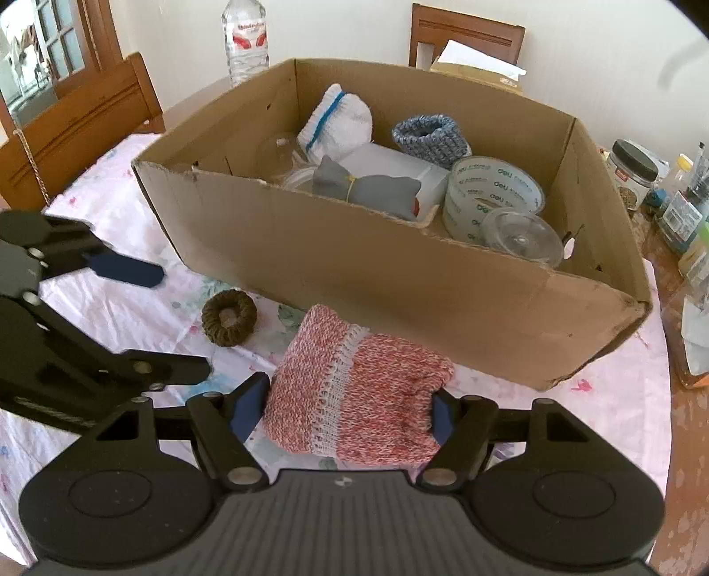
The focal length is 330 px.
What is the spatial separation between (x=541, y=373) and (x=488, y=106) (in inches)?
9.10

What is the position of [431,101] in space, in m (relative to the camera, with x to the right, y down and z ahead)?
(0.082, -0.189, 0.258)

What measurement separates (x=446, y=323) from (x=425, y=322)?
12 millimetres

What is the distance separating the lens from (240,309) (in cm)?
21.2

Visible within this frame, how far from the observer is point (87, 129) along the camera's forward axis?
1.334 ft

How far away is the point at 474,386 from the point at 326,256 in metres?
0.12

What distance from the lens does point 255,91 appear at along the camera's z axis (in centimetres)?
23.9

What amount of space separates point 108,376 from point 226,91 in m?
0.22

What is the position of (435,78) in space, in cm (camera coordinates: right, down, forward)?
(8.3, -20.4, 23.8)

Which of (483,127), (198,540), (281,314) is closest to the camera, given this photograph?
(198,540)

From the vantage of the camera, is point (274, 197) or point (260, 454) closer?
point (274, 197)

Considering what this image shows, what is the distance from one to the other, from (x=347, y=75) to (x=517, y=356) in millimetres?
286

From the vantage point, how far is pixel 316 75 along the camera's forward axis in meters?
0.27

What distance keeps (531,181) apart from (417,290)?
18.1 centimetres

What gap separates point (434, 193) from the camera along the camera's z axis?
238 mm

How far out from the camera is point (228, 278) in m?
0.23

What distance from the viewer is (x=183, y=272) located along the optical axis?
9.65 inches

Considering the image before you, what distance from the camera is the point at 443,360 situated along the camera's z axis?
125mm

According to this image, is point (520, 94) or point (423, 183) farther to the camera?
point (520, 94)

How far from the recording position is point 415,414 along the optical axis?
11.4cm

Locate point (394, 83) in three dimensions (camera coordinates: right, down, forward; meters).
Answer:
(0.048, -0.208, 0.257)

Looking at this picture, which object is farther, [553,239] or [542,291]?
[553,239]

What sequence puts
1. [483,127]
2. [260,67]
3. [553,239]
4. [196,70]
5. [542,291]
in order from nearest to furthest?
[542,291]
[553,239]
[483,127]
[260,67]
[196,70]
